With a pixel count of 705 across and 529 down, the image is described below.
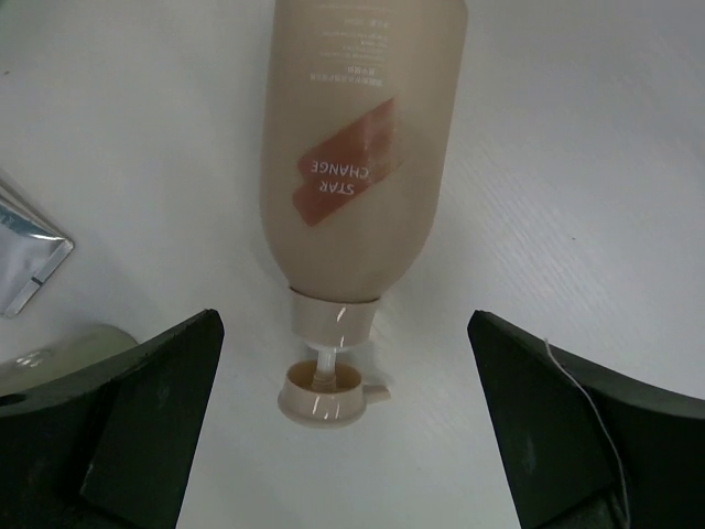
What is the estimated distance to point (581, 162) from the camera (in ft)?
0.72

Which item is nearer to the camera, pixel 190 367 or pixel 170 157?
pixel 190 367

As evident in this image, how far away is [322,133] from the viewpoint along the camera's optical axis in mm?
177

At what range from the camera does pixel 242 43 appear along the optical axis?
23.5cm

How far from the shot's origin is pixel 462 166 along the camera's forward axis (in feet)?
0.75

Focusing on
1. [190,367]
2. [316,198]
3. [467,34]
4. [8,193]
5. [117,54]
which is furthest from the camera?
[8,193]

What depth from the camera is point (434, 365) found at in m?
0.25

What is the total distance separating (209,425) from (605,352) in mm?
244

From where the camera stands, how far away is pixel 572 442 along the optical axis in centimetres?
8.5

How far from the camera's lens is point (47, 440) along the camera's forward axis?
0.06 metres

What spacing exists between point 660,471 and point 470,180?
0.607ft

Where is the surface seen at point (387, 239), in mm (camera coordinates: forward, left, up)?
(189, -14, 13)

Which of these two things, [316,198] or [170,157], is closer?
[316,198]

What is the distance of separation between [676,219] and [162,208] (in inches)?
11.19

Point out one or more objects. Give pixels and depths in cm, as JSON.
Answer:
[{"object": "counter", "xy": [584, 165], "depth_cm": 21.9}]

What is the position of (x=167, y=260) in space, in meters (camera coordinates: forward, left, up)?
(0.264, 0.115, 0.005)

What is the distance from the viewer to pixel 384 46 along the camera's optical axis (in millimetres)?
167

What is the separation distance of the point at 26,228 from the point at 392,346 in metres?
0.24
